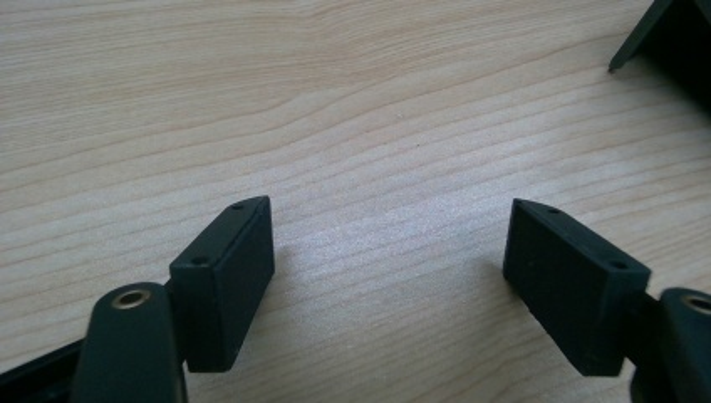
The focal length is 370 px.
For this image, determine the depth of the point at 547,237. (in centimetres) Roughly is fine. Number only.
8

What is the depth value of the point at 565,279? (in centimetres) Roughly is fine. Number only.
7

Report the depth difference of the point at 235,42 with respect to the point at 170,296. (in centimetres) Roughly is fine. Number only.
9

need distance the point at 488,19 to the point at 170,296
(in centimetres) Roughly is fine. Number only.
17

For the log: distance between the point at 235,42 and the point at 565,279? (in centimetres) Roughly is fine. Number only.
15

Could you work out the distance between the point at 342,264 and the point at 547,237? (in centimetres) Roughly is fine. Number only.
5

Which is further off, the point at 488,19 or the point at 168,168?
point at 488,19

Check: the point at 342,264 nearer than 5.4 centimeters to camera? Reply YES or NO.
NO

